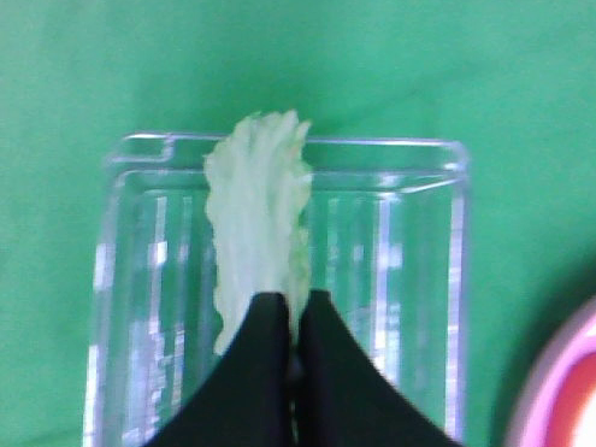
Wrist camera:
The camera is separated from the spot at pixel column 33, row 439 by 0.243 meters.
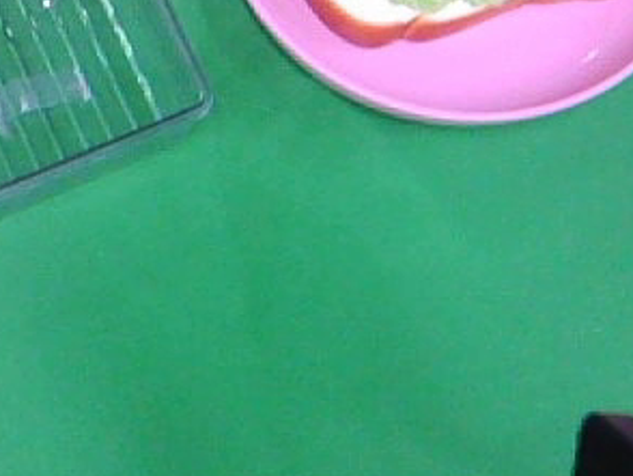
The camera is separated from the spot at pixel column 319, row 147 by 0.456 meters.
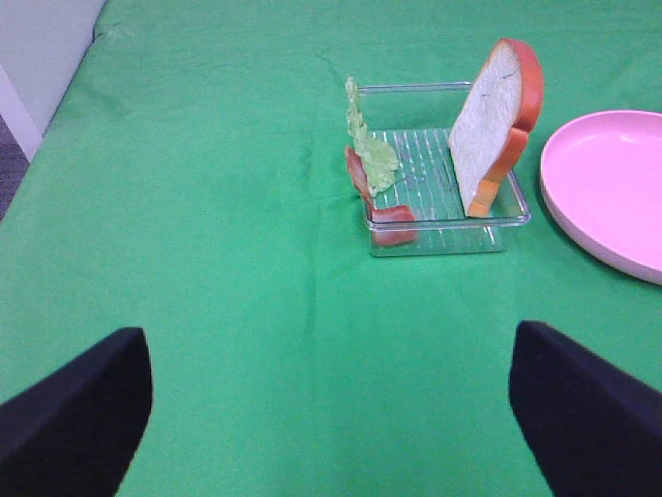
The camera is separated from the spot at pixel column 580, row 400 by 0.093 meters.
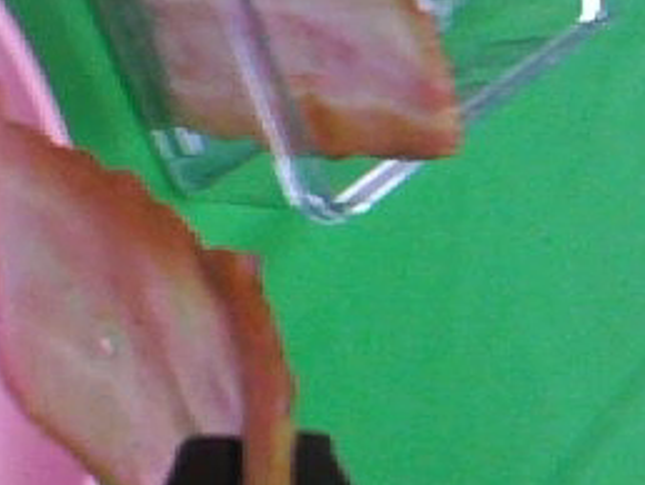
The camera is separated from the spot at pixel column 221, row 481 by 0.106 meters.
